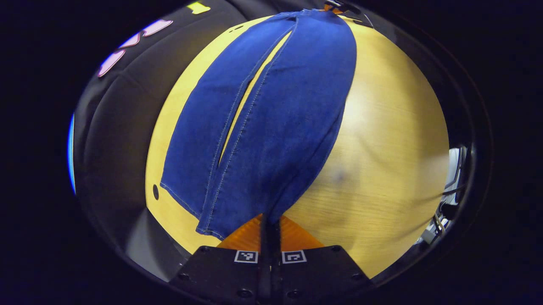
(1) What's the depth to pixel (219, 119)?
Solution: 20.8 centimetres
(2) What's the depth to pixel (316, 77)?
Solution: 15.2 centimetres
(3) What's the depth to pixel (316, 138)?
Solution: 14.3 centimetres
(4) What's the depth to pixel (195, 155)?
Solution: 21.6 centimetres
(5) What's the depth to pixel (249, 178)?
Solution: 16.7 centimetres
(6) What's the depth to pixel (289, 211)?
Solution: 14.6 centimetres
(7) Depth estimate for pixel (166, 159), please.
Solution: 25.6 centimetres
